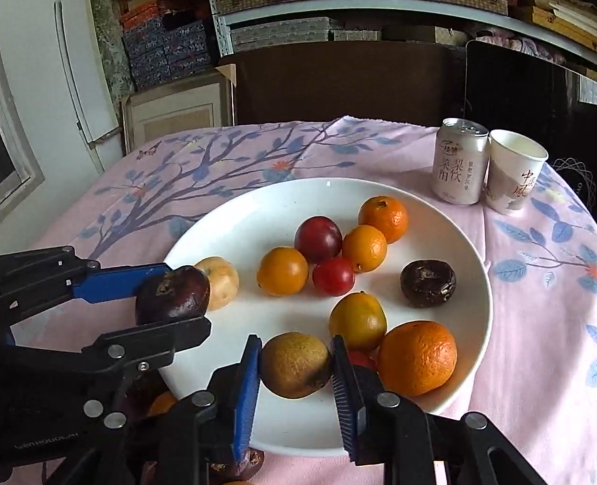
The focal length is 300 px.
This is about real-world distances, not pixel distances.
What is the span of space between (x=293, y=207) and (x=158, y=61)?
1402 millimetres

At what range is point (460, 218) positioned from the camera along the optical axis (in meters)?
0.288

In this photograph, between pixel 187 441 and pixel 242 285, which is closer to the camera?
pixel 187 441

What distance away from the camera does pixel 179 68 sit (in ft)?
3.801

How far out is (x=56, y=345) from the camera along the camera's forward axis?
0.707ft

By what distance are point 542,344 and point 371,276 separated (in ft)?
0.512

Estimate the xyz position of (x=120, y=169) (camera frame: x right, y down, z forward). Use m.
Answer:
(-0.371, -0.162, 0.529)

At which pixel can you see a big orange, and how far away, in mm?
[417, 357], 135 mm

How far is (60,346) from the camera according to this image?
0.708ft

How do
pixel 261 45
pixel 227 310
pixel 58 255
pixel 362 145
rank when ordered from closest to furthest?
pixel 58 255 < pixel 227 310 < pixel 362 145 < pixel 261 45

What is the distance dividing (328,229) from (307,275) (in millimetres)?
42

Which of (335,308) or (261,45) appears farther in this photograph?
(261,45)

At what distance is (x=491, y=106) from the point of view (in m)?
0.747

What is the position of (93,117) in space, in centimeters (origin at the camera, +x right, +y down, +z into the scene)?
(-99.8, -64.4, 110.7)

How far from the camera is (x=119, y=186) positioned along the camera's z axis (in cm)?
45.9

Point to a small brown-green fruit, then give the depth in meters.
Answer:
[297,365], 0.103 meters

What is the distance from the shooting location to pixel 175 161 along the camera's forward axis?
48.7 centimetres

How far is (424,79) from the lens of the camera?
2.787 ft

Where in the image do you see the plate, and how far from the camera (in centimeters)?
(472, 288), 18.7 centimeters

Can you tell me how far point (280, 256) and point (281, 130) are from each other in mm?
359
